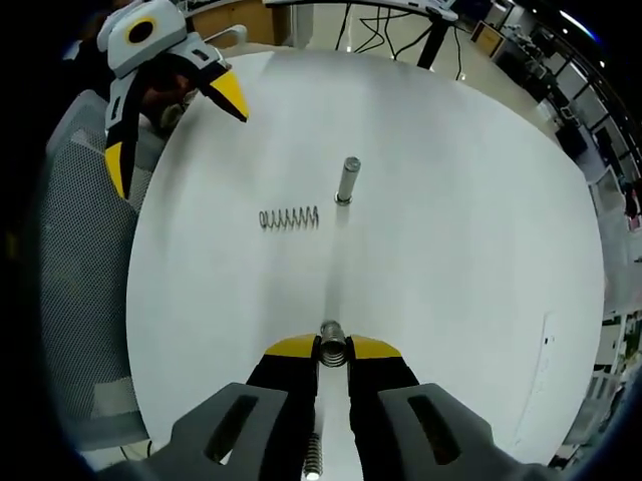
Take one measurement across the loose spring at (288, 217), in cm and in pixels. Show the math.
Physical size ≈ 5.6 cm
Edges: (259, 219), (319, 216)
Size in the image = √((319 - 259)² + (219 - 216)²) = 60 px
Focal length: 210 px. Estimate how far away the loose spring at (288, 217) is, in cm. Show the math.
Depth = focal length × physical size / size in the image = 210 × 5.6 / 60 = 19.6 cm
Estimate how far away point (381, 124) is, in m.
0.222
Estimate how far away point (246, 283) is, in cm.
17.3
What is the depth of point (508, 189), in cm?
21.8
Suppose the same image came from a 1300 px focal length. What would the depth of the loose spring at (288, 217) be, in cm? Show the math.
Depth = focal length × physical size / size in the image = 1300 × 5.6 / 60 = 121.3 cm
